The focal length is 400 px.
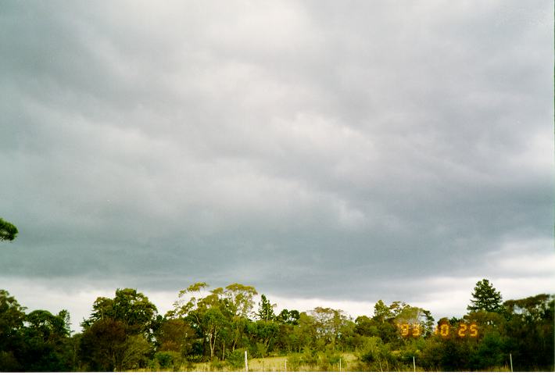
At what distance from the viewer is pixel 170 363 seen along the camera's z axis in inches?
984

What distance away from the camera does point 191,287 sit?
112 ft

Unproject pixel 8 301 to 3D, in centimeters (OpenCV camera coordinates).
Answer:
(-1408, 595, 2086)

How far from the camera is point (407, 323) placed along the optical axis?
36.3m

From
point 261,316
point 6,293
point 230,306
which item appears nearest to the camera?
point 6,293

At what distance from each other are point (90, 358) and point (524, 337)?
70.5 feet

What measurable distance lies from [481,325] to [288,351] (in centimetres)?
1402

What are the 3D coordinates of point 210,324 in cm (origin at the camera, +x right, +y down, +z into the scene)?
(-504, 1034, 3005)

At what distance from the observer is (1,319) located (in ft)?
63.2

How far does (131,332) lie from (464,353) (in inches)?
791

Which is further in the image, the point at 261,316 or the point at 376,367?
the point at 261,316

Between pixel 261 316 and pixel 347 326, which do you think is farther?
pixel 261 316

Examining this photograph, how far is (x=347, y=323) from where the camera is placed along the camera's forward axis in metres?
37.2

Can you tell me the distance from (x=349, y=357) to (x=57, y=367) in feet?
60.0

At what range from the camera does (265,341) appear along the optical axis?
31641 millimetres

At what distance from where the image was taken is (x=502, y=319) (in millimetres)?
24031

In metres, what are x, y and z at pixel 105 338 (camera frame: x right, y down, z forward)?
(-8.83, 7.75, 20.42)

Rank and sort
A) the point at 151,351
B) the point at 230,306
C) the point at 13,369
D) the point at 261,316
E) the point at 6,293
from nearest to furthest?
1. the point at 13,369
2. the point at 6,293
3. the point at 151,351
4. the point at 230,306
5. the point at 261,316

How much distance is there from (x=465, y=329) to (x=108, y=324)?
64.1ft

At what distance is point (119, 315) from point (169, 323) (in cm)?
402

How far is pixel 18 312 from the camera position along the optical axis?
20688 mm

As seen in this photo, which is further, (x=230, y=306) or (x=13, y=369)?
(x=230, y=306)

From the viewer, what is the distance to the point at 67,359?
67.6 feet
